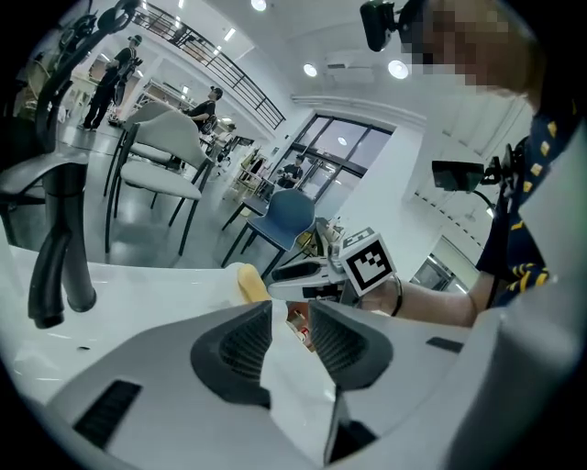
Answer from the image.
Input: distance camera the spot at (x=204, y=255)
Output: 94 cm.
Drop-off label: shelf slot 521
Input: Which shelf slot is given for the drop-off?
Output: Slot 521.
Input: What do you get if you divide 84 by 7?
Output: 84 divided by 7 is 12.
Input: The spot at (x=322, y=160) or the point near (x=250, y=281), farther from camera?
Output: The spot at (x=322, y=160).
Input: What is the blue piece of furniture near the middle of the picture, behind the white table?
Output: A blue chair.
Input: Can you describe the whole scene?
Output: Dark ridged gripper fingers are in the foreground over a white table, with a yellow object just beyond them. A person in a dark top with a yellow pattern reaches in from the right, holding a device with a square marker. Behind the table are chairs, other people and a large bright room with a railed upper level.
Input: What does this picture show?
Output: A gripper's view across a white table in a bright indoor space, with a person at the right holding a device that has a black-and-white square marker on it.
